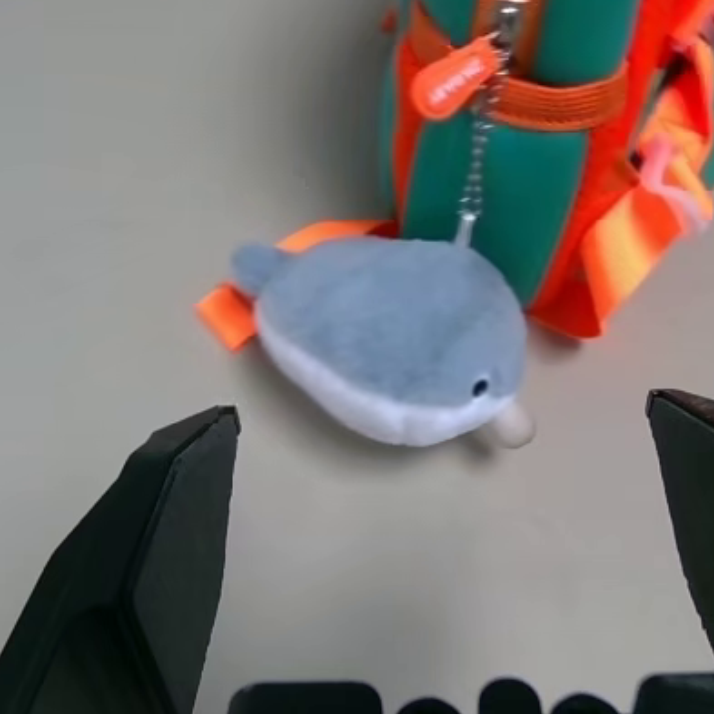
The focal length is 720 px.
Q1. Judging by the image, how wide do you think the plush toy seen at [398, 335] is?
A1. about 0.082 m

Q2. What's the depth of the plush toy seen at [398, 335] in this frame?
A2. about 0.211 m

